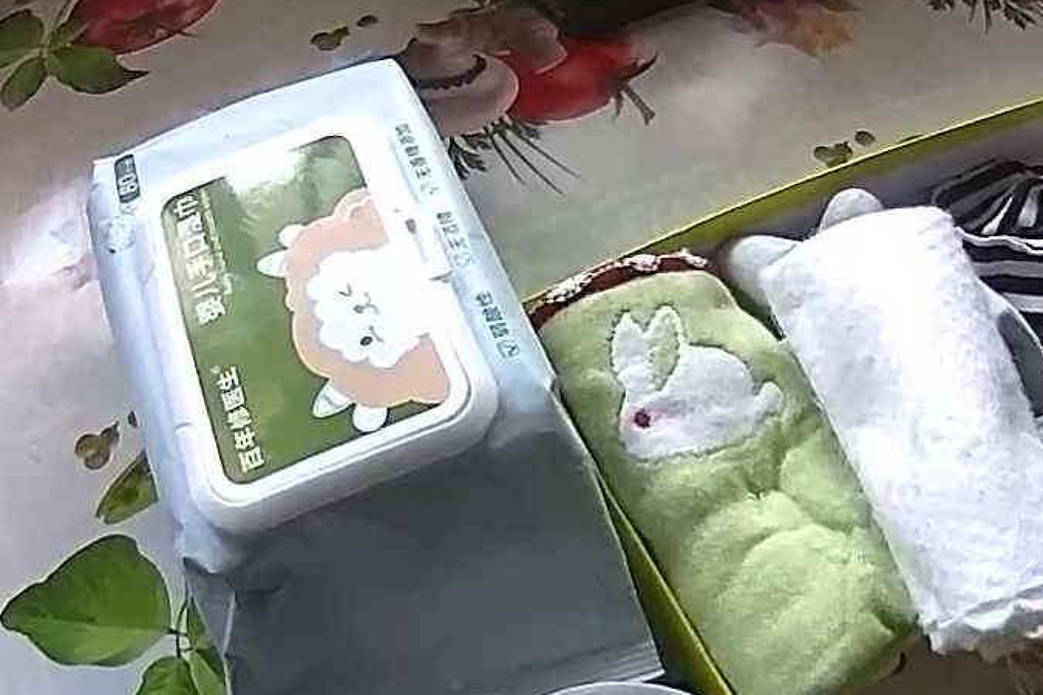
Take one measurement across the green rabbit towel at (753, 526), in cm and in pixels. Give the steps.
Real size: about 10.9 cm
Edge pixels: (617, 263), (838, 690)
Size in the image = sqrt((838 - 617)^2 + (690 - 263)^2) = 481 px
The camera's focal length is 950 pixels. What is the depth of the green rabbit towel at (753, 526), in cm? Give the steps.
Depth = focal length * real size / size in the image = 950 * 10.9 / 481 = 21.5 cm
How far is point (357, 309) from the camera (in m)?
0.187
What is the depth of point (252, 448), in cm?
17.4
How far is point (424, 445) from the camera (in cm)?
17.9
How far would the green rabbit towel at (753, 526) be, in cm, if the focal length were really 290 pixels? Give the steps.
Depth = focal length * real size / size in the image = 290 * 10.9 / 481 = 6.6 cm
